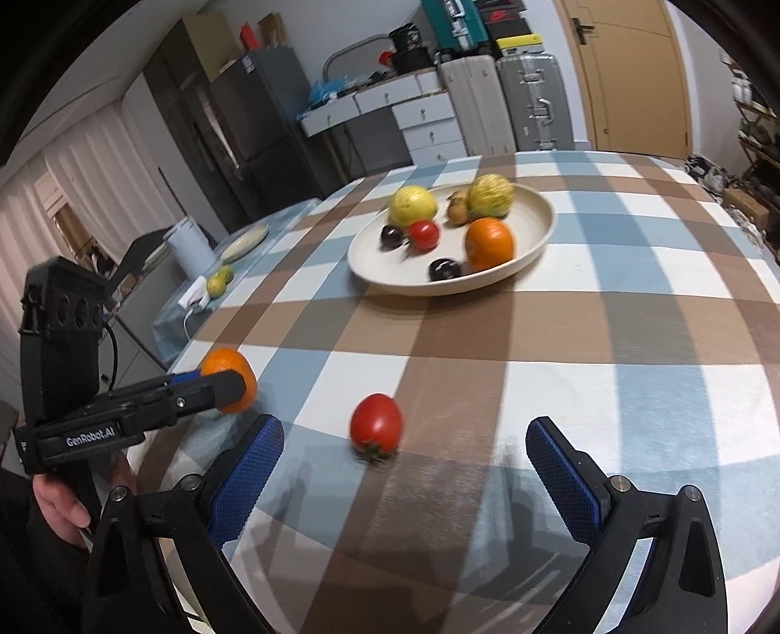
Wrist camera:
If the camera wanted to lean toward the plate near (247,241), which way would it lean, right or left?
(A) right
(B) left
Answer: B
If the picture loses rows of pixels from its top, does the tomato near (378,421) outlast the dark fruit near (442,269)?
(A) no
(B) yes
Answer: B
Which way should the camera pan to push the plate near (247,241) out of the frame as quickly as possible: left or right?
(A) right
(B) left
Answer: A
